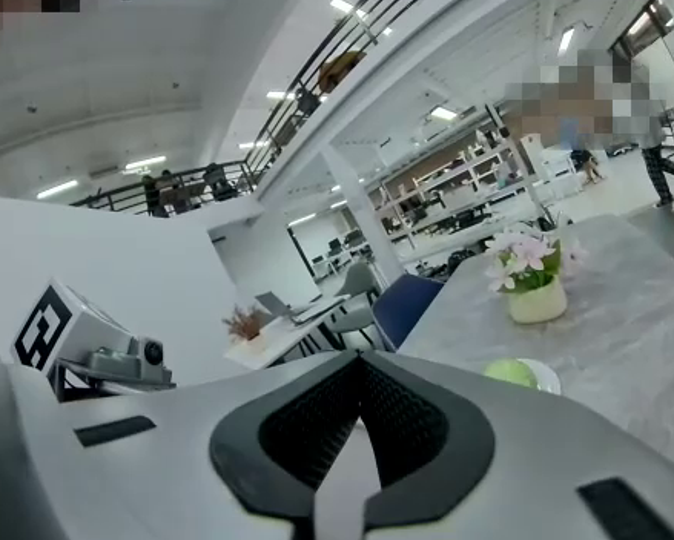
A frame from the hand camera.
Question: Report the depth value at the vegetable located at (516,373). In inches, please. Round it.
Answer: 11in

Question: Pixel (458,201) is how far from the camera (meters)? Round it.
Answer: 2.25m

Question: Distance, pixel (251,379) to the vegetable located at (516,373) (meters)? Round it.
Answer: 0.37m

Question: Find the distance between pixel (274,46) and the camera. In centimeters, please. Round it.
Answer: 300cm

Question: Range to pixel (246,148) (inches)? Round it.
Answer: 208in

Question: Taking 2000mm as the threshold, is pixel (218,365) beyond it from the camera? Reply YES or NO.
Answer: YES

